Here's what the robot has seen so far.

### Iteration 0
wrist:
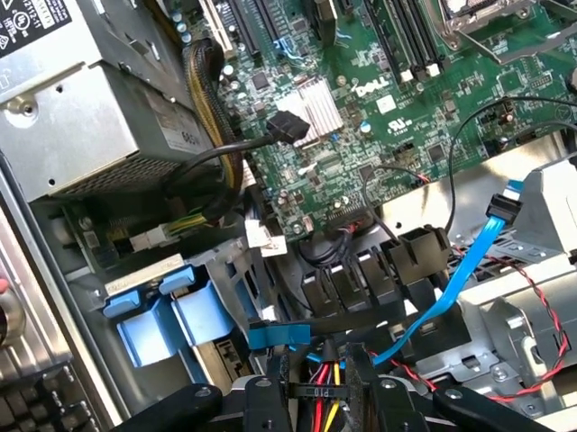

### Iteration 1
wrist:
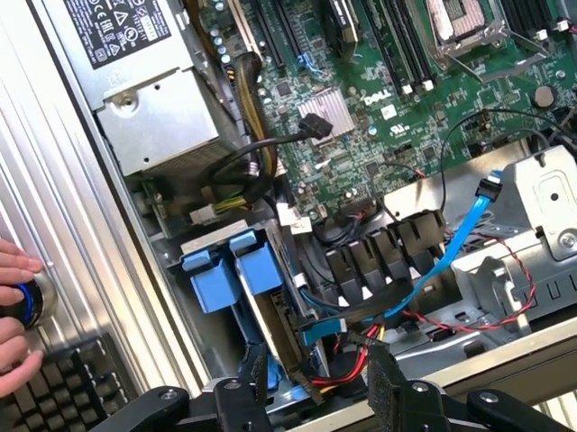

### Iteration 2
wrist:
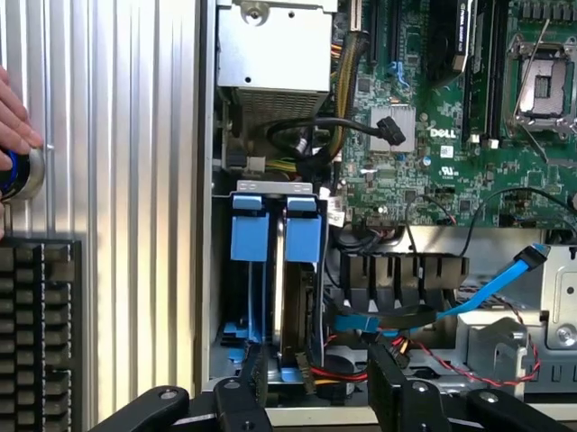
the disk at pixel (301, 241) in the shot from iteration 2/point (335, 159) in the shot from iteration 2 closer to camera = disk at pixel (301, 241) in the shot from iteration 2
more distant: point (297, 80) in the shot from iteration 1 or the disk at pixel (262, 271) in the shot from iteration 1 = point (297, 80) in the shot from iteration 1
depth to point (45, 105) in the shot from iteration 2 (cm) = 35
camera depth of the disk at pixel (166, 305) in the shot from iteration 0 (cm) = 19
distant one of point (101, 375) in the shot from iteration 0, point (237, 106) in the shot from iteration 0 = point (237, 106) in the shot from iteration 0
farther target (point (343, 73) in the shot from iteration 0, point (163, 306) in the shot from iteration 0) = point (343, 73) in the shot from iteration 0
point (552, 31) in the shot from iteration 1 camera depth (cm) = 34
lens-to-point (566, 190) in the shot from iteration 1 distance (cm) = 28
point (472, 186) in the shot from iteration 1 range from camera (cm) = 37
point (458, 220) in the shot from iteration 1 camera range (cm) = 37
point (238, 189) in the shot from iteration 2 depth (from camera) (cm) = 21
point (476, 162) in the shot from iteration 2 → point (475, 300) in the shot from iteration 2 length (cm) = 18
